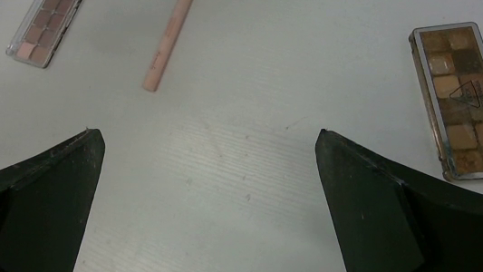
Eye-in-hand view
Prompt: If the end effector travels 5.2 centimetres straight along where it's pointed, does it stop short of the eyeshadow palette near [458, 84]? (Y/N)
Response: Y

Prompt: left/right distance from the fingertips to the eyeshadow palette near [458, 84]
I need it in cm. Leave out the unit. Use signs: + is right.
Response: +20.4

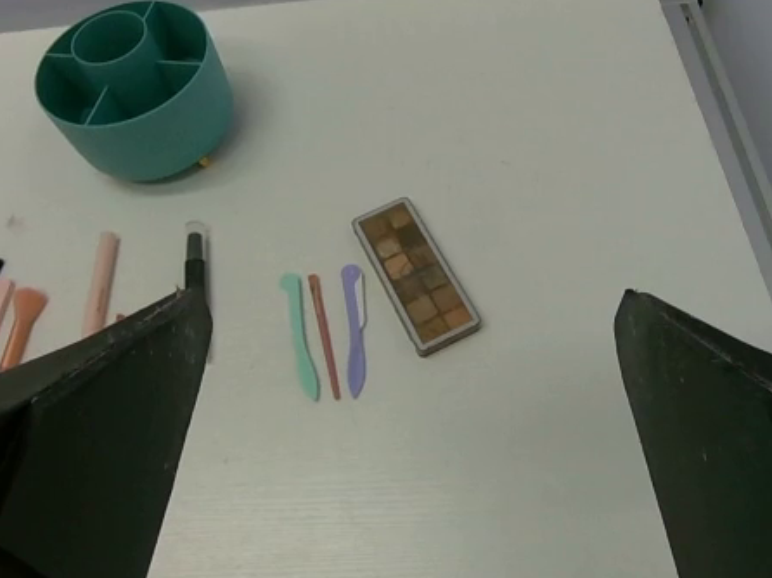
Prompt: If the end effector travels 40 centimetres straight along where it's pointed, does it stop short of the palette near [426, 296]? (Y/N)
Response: N

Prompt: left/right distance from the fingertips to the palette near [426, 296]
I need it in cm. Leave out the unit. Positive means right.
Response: +1.3

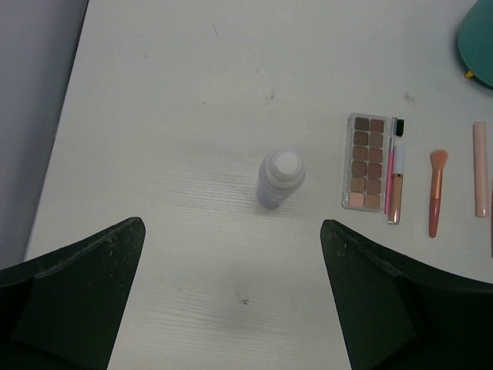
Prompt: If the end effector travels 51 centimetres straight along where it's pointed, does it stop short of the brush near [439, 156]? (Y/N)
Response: N

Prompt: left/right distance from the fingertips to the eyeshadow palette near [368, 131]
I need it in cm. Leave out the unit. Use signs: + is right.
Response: +17.5

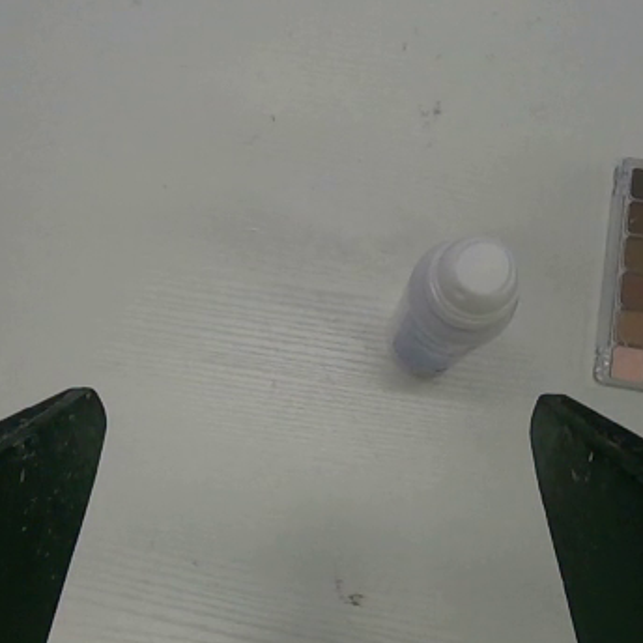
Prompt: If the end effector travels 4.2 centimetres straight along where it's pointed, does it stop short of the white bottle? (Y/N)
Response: Y

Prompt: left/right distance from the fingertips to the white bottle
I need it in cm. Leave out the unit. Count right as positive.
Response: +4.5

